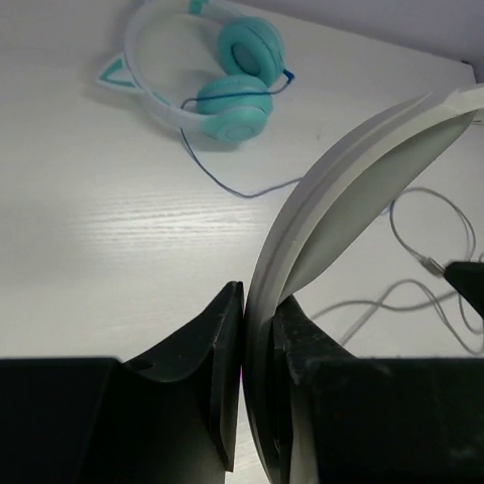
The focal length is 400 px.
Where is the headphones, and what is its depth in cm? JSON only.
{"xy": [235, 103], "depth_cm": 42.8}
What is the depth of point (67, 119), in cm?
40.5
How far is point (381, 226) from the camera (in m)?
0.611
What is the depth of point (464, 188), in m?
0.738
